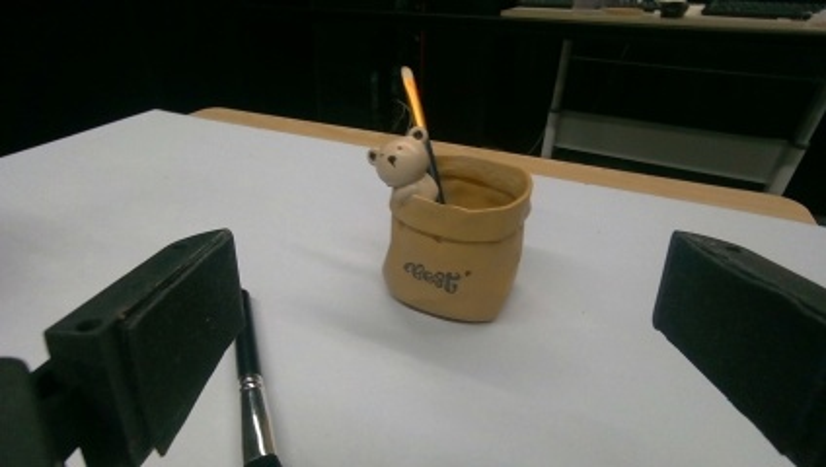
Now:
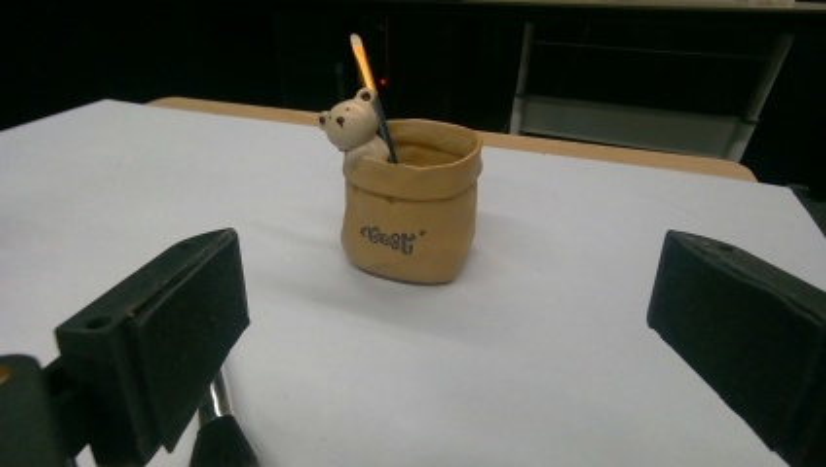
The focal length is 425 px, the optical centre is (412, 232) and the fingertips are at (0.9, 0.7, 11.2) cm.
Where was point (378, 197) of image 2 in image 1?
[425, 235]
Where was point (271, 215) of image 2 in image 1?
[311, 237]
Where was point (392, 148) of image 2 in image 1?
[440, 186]
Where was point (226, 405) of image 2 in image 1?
[270, 444]
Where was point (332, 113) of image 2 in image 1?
[383, 151]
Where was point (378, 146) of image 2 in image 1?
[428, 185]
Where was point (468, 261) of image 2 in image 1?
[510, 299]
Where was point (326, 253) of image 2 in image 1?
[366, 283]
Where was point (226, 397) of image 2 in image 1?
[270, 436]
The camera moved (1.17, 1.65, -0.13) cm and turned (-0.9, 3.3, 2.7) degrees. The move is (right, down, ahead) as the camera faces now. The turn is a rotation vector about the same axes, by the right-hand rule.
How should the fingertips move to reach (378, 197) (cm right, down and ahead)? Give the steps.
Same point in image 1: (425, 235)
Lens distortion: small
With the camera's turn undone = (425, 235) rotated by (0.9, -3.3, -2.7) degrees = (400, 228)
Shift in y = 228 - 197 = 31 px
Pixels from centre = 228 - 232 = -4 px
Depth = (focal length * move down - pixels from centre * move ahead) / shift = (425 * 1.65 - (-4) * (-0.13)) / 31 = (701.25 - 0.52) / 31 = 700.73 / 31 = 22.6 cm
Right of the camera = (x - centre x) * depth / focal length = (378 - 412) * 22.6 / 425 = -1.8 cm
Down from the camera = (y - centre y) * depth / focal length = (197 - 232) * 22.6 / 425 = -1.9 cm
From the fingertips = (right, down, depth) - fingertips = (-1.8, -1.9, 22.6) - (0.9, 0.7, 11.2) = (-2.7, -2.6, 11.4) cm
Would closing now pinch that exact spot? no
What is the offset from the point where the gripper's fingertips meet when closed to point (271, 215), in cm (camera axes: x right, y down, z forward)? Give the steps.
Same point in image 1: (311, 237)
Lens distortion: small
With the camera's turn undone = (311, 237) rotated by (0.9, -3.3, -2.7) degrees = (285, 236)
Shift in y = 236 - 215 = 21 px
Pixels from centre = 236 - 232 = 4 px
Depth = (focal length * move down - pixels from centre * move ahead) / shift = (425 * 1.65 - 4 * (-0.13)) / 21 = (701.25 - (-0.52)) / 21 = 701.77 / 21 = 33.4 cm
Right of the camera = (x - centre x) * depth / focal length = (271 - 412) * 33.4 / 425 = -11.1 cm
Down from the camera = (y - centre y) * depth / focal length = (215 - 232) * 33.4 / 425 = -1.3 cm
From the fingertips = (right, down, depth) - fingertips = (-11.1, -1.3, 33.4) - (0.9, 0.7, 11.2) = (-12.0, -2.0, 22.2) cm
Would closing now pinch that exact spot? no
